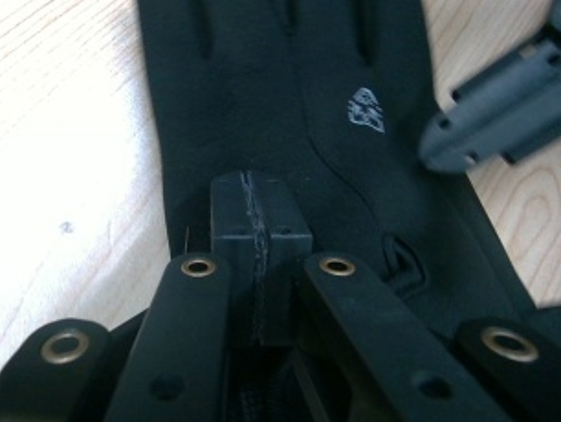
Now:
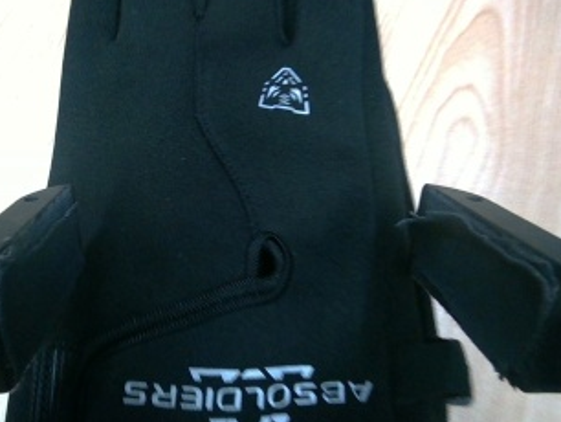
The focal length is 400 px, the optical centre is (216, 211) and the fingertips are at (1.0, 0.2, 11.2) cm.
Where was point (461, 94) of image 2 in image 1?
[541, 173]
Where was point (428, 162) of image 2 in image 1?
[505, 225]
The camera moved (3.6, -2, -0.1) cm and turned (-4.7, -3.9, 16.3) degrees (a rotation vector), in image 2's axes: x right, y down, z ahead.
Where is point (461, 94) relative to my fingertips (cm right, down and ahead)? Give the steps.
Same point in image 1: (541, 173)
Lens distortion: small
Corrected for the turn = (541, 173) rotated by (4.7, 3.9, -16.3) degrees = (565, 35)
Disparity in x = 565 - 461 = 104 px
Pixels from centre = 565 - 216 = 349 px
Depth = (focal length * move right - pixels from centre * move ahead) / disparity = (400 * 3.6 - 349 * (-0.1)) / 104 = (1440 - (-34.9)) / 104 = 1474.9 / 104 = 14.2 cm
Right of the camera = (x - centre x) * depth / focal length = (461 - 216) * 14.2 / 400 = 8.7 cm
Down from the camera = (y - centre y) * depth / focal length = (94 - 211) * 14.2 / 400 = -4.2 cm
From the fingertips = (right, down, depth) - fingertips = (8.7, -4.2, 14.2) - (1.0, 0.2, 11.2) = (7.7, -4.4, 3.0) cm
If I closed now, would that point be between the fingertips? no
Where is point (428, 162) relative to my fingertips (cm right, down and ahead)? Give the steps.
Same point in image 1: (505, 225)
Lens distortion: small
Corrected for the turn = (505, 225) rotated by (4.7, 3.9, -16.3) degrees = (538, 102)
Disparity in x = 538 - 428 = 110 px
Pixels from centre = 538 - 216 = 322 px
Depth = (focal length * move right - pixels from centre * move ahead) / disparity = (400 * 3.6 - 322 * (-0.1)) / 110 = (1440 - (-32.2)) / 110 = 1472.2 / 110 = 13.4 cm
Right of the camera = (x - centre x) * depth / focal length = (428 - 216) * 13.4 / 400 = 7.1 cm
Down from the camera = (y - centre y) * depth / focal length = (162 - 211) * 13.4 / 400 = -1.6 cm
From the fingertips = (right, down, depth) - fingertips = (7.1, -1.6, 13.4) - (1.0, 0.2, 11.2) = (6.1, -1.8, 2.2) cm
If I closed now, would that point be between the fingertips? no
